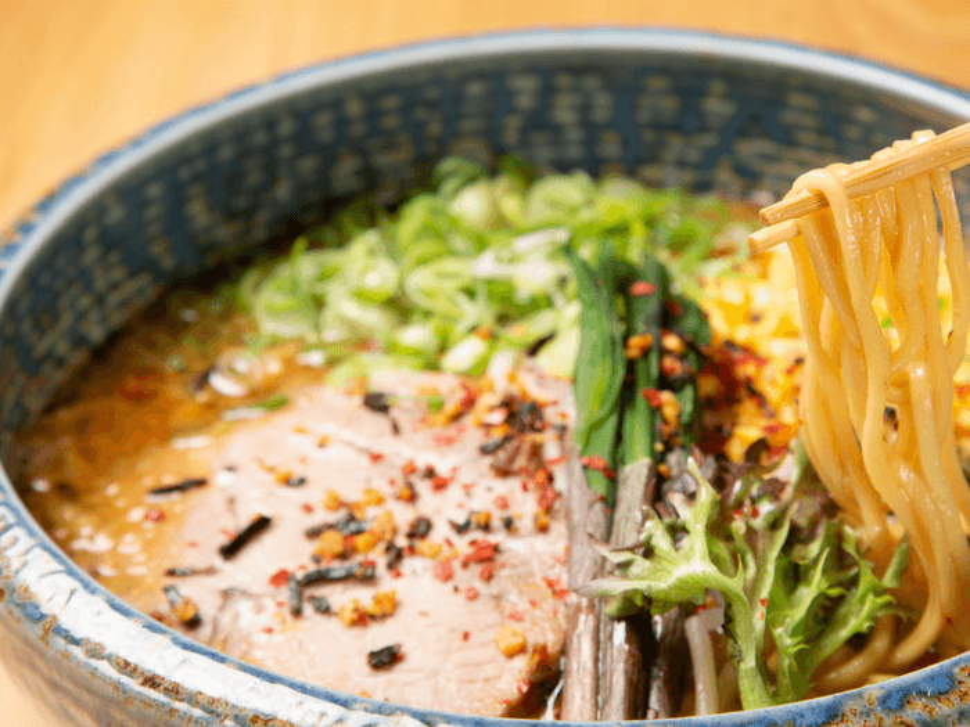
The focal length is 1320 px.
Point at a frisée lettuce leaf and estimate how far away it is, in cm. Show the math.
Location: (755, 580)
Edge pixels: (606, 550), (891, 611)
Size in pixels = √((891 − 606)² + (611 − 550)²) = 291 px
True size ≈ 5.2 cm
Distance = focal length × true size ÷ size in pixels = 1320 × 5.2 ÷ 291 = 23.6 cm
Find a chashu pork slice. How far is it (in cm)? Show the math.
Location: (438, 572)
Edge pixels: (172, 535), (563, 560)
Size in pixels = √((563 − 172)² + (560 − 535)²) = 392 px
True size ≈ 7.8 cm
Distance = focal length × true size ÷ size in pixels = 1320 × 7.8 ÷ 392 = 26.3 cm
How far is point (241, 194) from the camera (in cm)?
34.6
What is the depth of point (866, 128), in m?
0.328
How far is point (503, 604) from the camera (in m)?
0.253
